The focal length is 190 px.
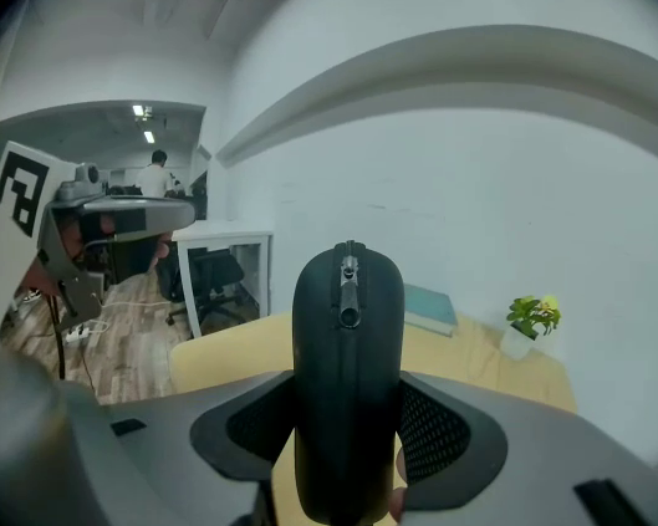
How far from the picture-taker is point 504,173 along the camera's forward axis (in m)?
0.35

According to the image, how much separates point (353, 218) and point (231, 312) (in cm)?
129.2

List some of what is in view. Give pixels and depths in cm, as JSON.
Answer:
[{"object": "black zip case", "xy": [346, 373], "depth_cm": 8.2}]

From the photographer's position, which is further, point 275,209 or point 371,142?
point 275,209

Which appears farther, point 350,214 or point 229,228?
point 229,228

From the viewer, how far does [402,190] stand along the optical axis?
0.58 m

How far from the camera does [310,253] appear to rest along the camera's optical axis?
1.00m

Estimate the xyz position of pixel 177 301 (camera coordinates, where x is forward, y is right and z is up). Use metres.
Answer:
(1.166, -1.116, -0.259)

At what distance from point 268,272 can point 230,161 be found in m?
1.61

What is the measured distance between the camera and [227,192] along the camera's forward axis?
86.76 inches

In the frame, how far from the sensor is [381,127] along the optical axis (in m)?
0.60

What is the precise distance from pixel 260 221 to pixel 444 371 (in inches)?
59.45

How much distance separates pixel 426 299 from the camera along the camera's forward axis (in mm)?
449

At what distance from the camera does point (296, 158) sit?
3.310ft

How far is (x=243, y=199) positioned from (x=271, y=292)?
3.203ft

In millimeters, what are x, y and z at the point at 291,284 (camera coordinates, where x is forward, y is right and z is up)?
(1192, -241, -134)

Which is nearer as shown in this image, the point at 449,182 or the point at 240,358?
the point at 240,358

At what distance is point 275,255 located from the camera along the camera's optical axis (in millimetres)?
1323
